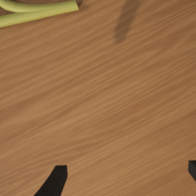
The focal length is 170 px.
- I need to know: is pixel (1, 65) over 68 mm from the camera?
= yes
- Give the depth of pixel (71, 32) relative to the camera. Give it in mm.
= 120
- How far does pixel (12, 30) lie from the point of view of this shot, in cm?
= 11.7
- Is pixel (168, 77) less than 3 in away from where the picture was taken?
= no
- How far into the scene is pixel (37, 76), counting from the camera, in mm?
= 126
